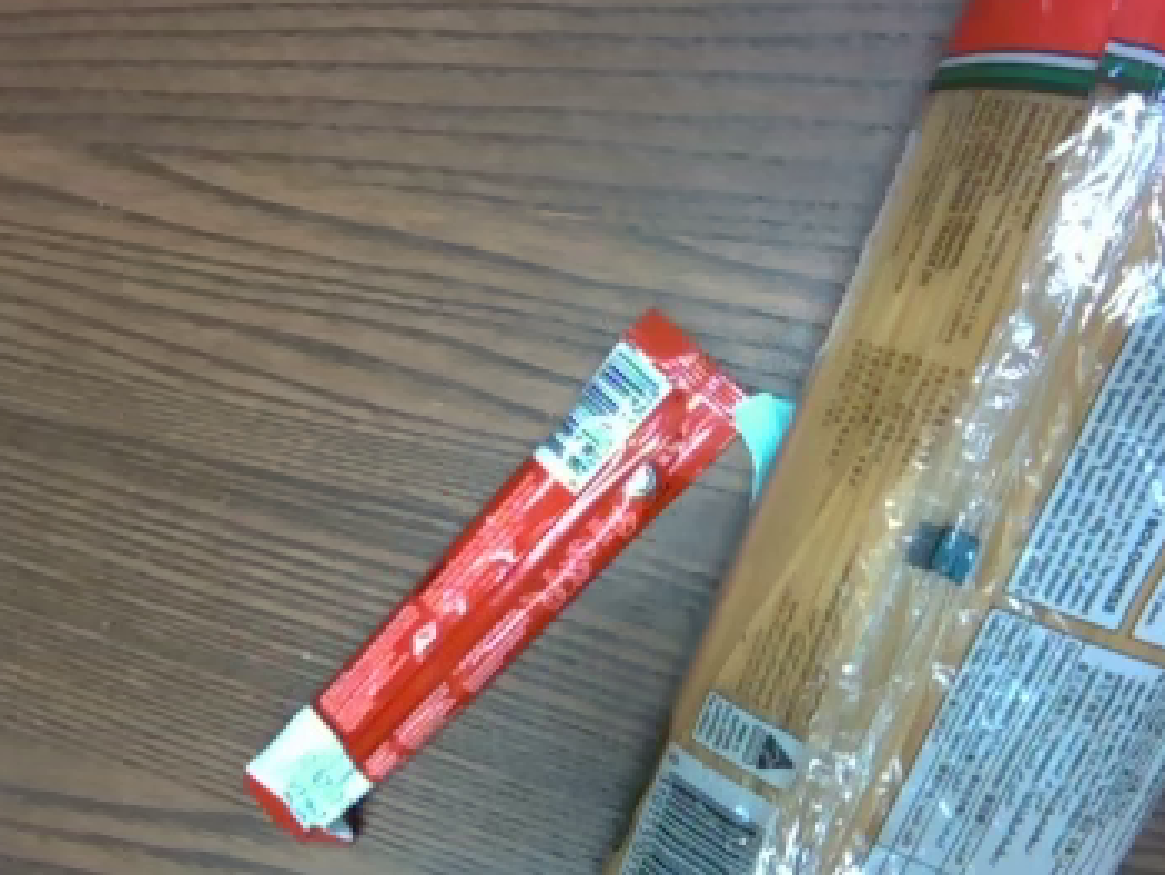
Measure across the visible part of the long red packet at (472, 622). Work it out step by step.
Actual size ≈ 15.4 cm
Opposite edges: (291, 831), (705, 357)
Size in the image = sqrt((705 - 291)^2 + (831 - 357)^2) = 629 px
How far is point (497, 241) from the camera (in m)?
0.253
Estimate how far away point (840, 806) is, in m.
0.197
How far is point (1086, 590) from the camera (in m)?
0.175
